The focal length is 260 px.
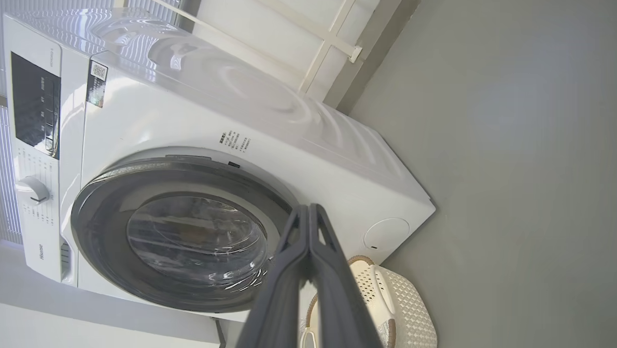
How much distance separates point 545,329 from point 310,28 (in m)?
1.101

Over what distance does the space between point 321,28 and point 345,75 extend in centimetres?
21.2

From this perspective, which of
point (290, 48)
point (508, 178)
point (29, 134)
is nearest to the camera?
point (29, 134)

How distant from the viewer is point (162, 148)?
1.176ft

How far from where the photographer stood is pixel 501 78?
0.550m

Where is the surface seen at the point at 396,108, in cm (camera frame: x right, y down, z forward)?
(29.3, -22.0, 86.5)

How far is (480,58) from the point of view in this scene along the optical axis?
624 mm

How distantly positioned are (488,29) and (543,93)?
273 millimetres

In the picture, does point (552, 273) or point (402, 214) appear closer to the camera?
point (552, 273)

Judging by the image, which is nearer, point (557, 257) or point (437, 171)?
point (557, 257)

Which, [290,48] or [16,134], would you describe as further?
[290,48]

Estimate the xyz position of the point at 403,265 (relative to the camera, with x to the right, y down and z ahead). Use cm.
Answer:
(22.0, 21.4, 61.2)

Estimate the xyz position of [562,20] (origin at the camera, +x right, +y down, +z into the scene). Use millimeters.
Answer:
(475, -286, 467)

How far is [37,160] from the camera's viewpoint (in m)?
0.344

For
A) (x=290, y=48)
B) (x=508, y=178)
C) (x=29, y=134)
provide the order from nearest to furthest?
(x=29, y=134)
(x=508, y=178)
(x=290, y=48)

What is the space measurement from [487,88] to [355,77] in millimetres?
573

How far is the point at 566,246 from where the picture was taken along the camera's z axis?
36.0 centimetres

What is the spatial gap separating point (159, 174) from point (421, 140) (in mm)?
633

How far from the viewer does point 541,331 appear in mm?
351

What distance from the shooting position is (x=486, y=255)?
456mm

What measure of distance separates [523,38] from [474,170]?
29.7cm

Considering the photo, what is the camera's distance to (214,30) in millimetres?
973

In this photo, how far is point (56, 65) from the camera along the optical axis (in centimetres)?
28.9
